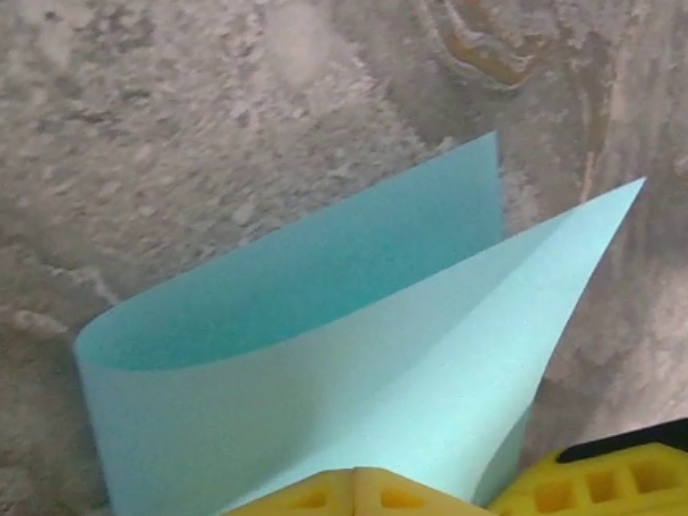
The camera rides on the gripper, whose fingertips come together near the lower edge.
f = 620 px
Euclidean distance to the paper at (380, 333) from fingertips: 3 centimetres
